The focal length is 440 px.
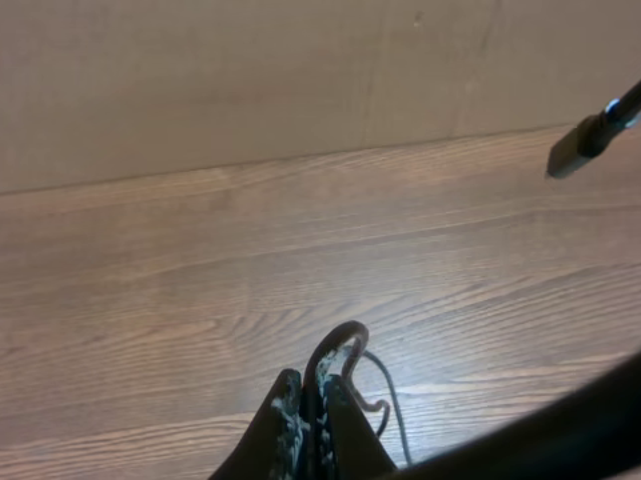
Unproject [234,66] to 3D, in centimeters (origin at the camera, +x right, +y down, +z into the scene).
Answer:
(-10.8, -21.9, 54.3)

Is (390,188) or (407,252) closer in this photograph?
(407,252)

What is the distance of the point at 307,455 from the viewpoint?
78 mm

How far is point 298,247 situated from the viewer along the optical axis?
63.5 cm

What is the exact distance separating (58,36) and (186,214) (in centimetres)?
27.8

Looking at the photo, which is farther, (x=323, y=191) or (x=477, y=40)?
(x=323, y=191)

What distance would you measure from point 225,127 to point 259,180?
101 millimetres

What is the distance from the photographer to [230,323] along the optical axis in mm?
583

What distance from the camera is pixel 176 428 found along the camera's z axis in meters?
0.522

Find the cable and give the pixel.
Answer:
[346,350]

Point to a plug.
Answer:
(578, 144)

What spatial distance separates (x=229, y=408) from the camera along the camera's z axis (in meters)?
0.533

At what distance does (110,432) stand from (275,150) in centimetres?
45.3

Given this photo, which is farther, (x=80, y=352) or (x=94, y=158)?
(x=94, y=158)

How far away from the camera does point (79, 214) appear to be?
666 mm

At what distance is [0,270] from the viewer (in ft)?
2.042

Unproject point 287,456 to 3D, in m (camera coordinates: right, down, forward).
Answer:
(-0.005, 0.031, 0.062)

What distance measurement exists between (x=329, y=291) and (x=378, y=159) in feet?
0.797

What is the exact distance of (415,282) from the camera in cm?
60.8
